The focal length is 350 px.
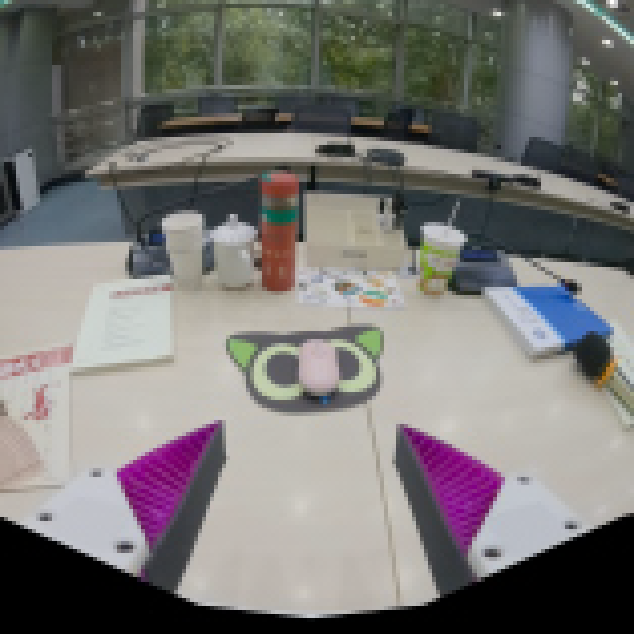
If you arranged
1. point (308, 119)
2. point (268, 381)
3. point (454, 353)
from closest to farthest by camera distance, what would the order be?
1. point (268, 381)
2. point (454, 353)
3. point (308, 119)

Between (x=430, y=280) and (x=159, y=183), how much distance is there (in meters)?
1.58

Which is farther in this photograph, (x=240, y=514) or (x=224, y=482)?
(x=224, y=482)

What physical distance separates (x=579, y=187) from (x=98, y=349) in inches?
124.03

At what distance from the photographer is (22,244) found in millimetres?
2333

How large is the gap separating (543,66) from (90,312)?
447.7 centimetres

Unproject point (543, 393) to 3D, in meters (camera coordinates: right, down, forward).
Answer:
(0.379, 0.134, 0.495)

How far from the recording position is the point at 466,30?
372.2 centimetres

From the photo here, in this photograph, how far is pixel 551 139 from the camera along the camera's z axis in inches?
116.11

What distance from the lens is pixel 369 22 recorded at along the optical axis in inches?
146.55

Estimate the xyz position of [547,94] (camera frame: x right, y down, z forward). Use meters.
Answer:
(2.597, -2.418, 2.671)

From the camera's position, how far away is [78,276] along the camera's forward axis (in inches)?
26.79

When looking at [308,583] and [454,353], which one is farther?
[454,353]

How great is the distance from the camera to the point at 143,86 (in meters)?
3.89

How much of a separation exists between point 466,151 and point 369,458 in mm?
3302

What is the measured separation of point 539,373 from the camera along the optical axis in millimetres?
533

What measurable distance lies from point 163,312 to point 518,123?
4.22 metres

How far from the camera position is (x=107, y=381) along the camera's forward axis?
1.518 feet

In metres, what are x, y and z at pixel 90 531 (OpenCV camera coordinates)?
(-0.059, 0.058, 0.064)

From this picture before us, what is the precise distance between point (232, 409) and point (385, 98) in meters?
5.41

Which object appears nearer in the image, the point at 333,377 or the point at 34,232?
the point at 333,377

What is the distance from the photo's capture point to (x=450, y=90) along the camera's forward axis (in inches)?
174.40

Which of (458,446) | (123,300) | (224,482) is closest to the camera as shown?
(224,482)
